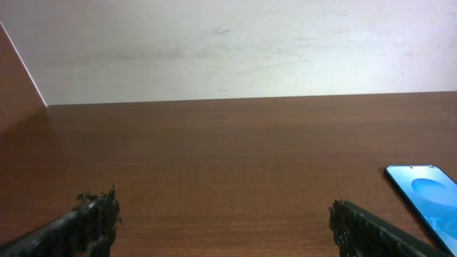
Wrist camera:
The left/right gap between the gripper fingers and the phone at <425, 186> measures 27 centimeters right.
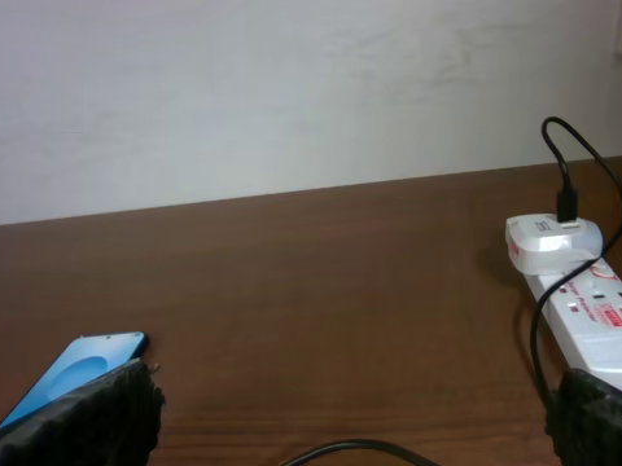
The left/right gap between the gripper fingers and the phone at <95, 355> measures 23 centimeters left.
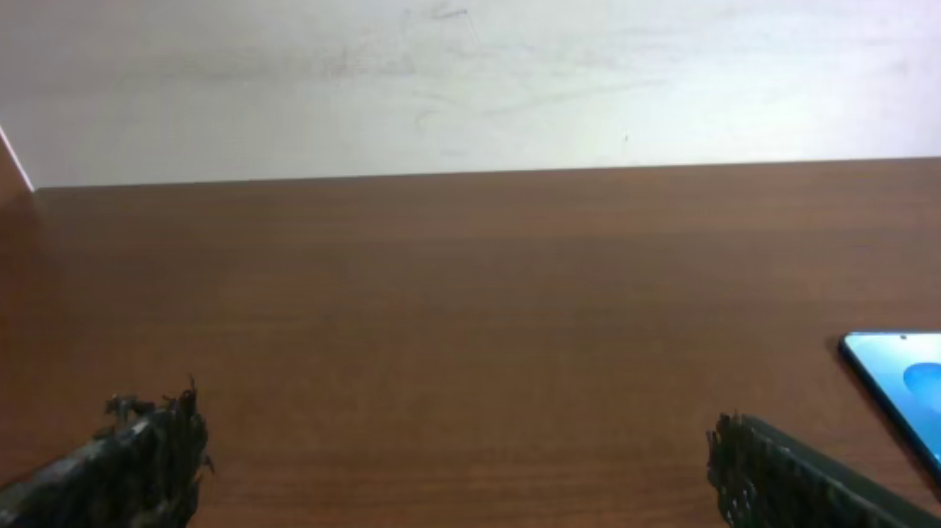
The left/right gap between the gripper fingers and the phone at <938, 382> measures 27 centimeters right.
